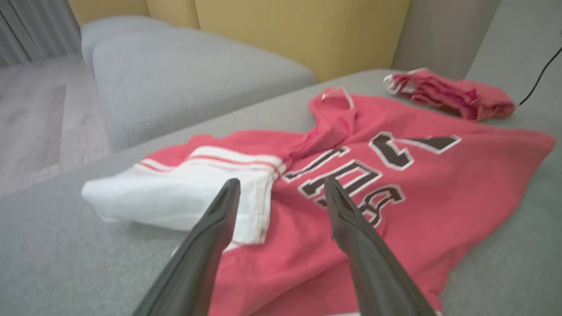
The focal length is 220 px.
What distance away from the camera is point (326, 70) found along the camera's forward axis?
66.7 cm

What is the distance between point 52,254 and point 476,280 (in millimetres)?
313

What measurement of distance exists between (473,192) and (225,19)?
1.195 m

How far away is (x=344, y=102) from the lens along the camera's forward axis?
278 mm

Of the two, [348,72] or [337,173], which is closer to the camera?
[337,173]

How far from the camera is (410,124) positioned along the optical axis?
24.0cm

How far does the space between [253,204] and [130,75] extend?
2.009 feet

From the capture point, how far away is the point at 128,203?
0.485 feet

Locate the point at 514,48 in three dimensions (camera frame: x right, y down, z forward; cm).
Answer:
(72.9, -37.2, 61.5)

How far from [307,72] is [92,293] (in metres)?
0.654

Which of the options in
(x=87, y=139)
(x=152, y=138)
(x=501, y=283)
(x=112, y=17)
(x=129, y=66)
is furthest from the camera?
(x=112, y=17)

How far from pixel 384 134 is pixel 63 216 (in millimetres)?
324

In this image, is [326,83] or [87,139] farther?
[87,139]

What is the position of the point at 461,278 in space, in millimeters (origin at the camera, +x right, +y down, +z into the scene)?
(126, 78, 143)

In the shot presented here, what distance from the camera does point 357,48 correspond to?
0.617 m

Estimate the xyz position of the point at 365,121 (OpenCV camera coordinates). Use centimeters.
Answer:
(9.7, -5.2, 24.3)

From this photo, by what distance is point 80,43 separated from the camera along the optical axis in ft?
7.743

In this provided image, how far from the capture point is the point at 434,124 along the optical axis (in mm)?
236

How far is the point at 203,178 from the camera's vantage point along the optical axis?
15.1 centimetres

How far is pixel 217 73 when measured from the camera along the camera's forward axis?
537 mm

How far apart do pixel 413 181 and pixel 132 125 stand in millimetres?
477

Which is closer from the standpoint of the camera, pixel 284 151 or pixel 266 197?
pixel 266 197

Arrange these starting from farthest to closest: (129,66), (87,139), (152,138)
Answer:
(87,139) → (129,66) → (152,138)
